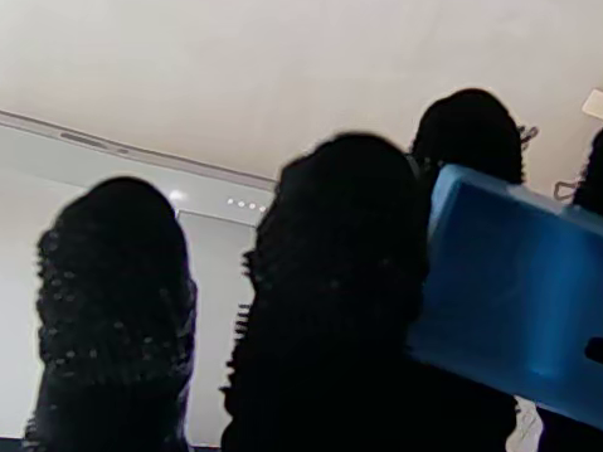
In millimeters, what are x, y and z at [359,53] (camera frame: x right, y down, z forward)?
(57, -162, 652)

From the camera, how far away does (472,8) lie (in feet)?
2.057

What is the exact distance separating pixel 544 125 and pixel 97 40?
43.9cm

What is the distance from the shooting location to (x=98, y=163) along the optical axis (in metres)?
0.704

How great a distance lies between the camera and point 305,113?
2.261 ft

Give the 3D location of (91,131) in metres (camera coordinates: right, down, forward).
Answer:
(-0.193, -0.089, 0.697)

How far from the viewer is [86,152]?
698mm

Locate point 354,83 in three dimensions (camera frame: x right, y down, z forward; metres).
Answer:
(0.054, -0.137, 0.669)

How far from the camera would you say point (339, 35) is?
2.103ft

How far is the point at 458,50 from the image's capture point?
0.651 meters

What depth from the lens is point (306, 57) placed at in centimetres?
65.3

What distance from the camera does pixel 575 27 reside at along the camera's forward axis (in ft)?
2.098

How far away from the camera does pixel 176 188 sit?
2.366 feet
